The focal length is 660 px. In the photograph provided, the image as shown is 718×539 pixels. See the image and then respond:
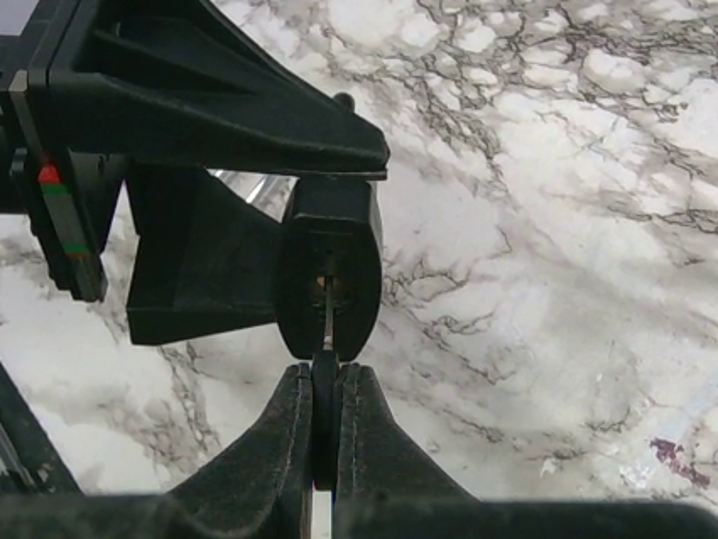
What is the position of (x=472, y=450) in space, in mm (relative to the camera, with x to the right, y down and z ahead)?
(51, 81, 293)

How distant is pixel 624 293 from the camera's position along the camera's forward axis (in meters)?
0.298

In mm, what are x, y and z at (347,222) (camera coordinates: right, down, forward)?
(-3, -12, 165)

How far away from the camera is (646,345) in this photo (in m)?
0.283

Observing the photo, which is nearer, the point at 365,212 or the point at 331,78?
the point at 365,212

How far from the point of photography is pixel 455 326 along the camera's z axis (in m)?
0.325

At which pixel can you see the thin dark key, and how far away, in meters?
(323, 386), 0.132 meters

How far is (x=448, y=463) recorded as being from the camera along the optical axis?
0.295 metres

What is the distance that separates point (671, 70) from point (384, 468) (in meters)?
0.328

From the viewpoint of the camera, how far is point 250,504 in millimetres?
74

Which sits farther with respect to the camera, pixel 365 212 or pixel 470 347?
pixel 470 347

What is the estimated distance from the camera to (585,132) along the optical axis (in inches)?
13.69

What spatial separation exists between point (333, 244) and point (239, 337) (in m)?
0.225

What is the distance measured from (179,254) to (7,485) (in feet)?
0.894

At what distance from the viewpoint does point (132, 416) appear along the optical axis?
0.387 meters

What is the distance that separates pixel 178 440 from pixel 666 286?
26.3 cm

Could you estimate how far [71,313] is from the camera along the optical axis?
1.486ft

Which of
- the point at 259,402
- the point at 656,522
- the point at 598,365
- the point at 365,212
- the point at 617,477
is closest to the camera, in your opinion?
the point at 656,522
